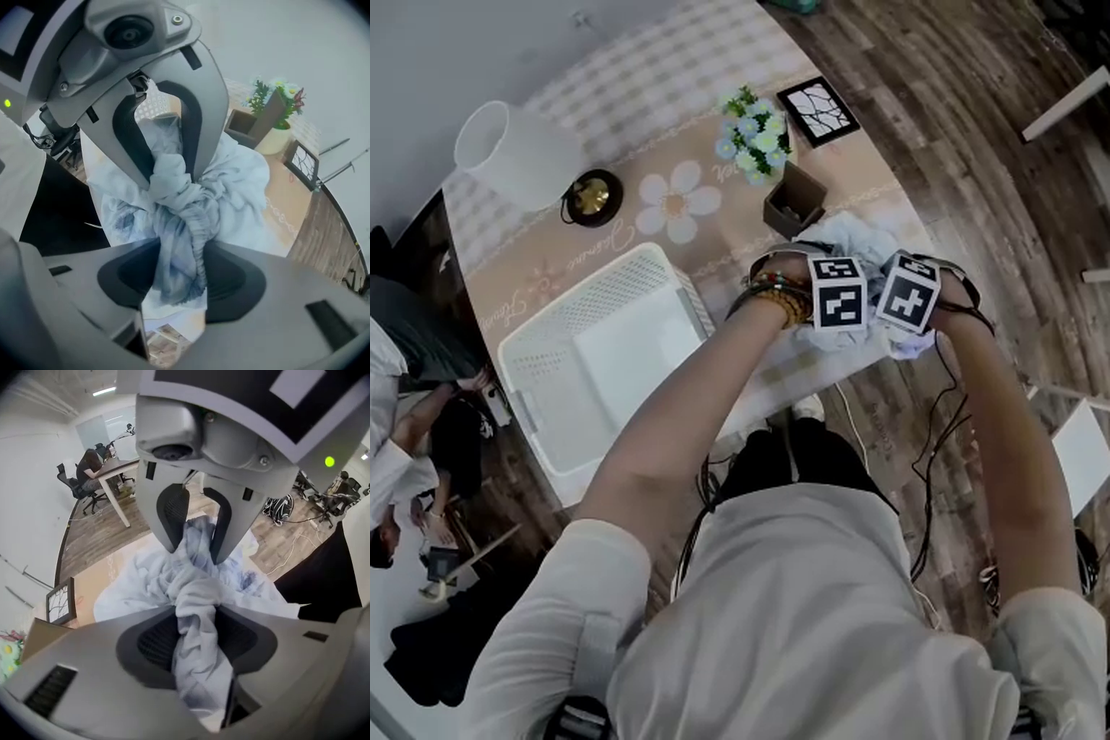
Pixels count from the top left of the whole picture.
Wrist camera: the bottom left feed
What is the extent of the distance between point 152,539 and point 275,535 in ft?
5.129

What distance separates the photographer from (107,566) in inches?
9.49

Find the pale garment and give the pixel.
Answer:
[187,590]

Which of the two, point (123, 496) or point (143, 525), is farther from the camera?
point (123, 496)

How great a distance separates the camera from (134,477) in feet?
6.571

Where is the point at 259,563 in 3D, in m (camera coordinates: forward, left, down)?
(1.008, -0.781, 0.102)

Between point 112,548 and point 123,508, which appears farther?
point 123,508

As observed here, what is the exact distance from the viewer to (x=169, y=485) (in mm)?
67

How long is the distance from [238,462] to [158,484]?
5.4cm

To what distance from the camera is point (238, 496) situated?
0.199 ft

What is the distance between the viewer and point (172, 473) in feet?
0.199

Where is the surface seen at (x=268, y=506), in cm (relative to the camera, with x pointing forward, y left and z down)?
(123.8, -120.0, -70.5)

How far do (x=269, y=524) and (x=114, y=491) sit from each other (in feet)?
8.210

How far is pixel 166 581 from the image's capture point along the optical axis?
0.105 m

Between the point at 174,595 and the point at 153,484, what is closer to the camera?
the point at 153,484

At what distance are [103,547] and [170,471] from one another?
149.4cm

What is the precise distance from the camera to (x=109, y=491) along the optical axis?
0.841 metres

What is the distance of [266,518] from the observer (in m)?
1.310
